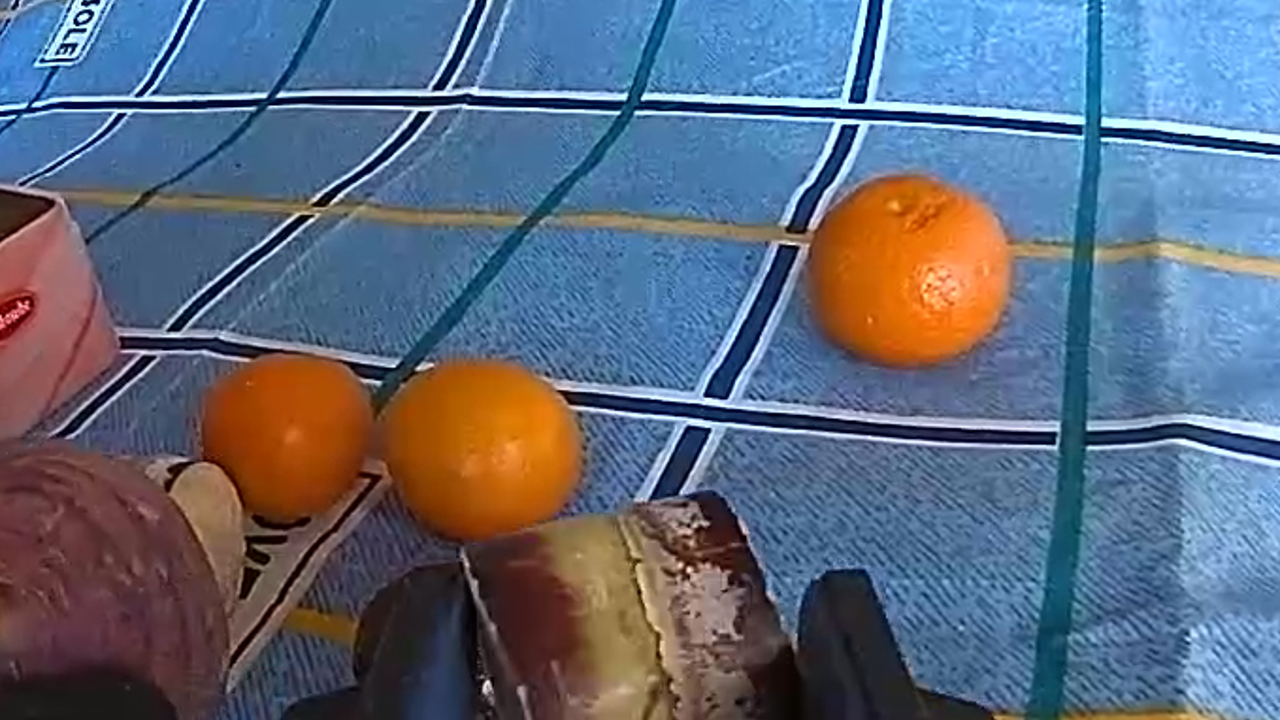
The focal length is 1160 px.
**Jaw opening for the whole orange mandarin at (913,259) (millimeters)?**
~46 mm

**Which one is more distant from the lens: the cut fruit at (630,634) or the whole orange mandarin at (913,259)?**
The whole orange mandarin

